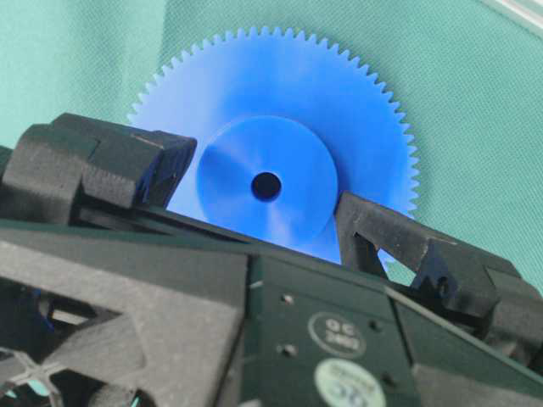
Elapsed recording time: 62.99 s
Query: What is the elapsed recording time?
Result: 62.99 s
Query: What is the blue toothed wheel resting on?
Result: The blue toothed wheel is resting on a green textured surface.
Query: Now determine: pixel (356,290) or the gear at pixel (280,161), which is farther from the camera?
Result: Farther: the gear at pixel (280,161)
Query: What's the range from the camera to pixel (331,301)?
Result: It's about 9.7 centimetres away.
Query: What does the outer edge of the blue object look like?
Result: It is lined with small, evenly spaced teeth.
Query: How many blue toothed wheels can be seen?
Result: Just one.
Query: So how far is pixel (331,301) from pixel (356,290)?
Result: My estimate is 0.8 centimetres.
